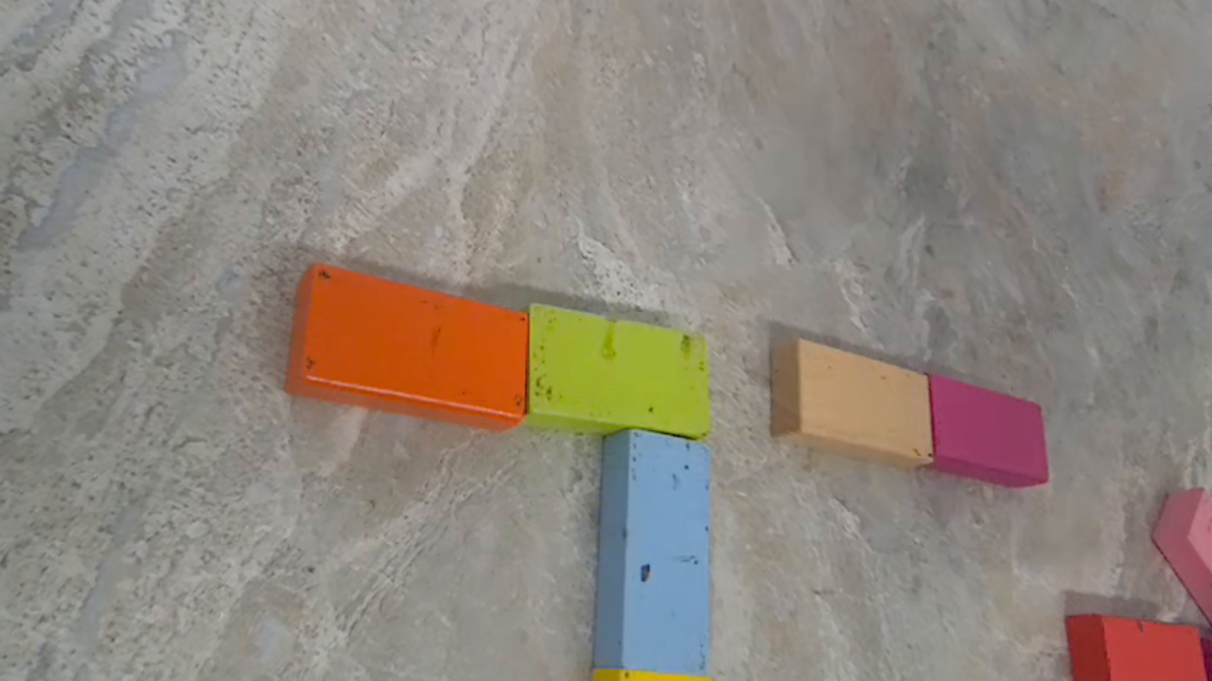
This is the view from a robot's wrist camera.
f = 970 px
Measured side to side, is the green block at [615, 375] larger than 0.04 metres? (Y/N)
N
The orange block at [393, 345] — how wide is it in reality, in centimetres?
About 3.0 centimetres
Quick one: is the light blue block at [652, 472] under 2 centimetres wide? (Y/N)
N
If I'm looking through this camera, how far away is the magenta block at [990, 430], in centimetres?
About 34.1 centimetres
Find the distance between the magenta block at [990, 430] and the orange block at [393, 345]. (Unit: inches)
About 8.7 inches
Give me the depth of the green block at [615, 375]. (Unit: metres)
About 0.273 metres
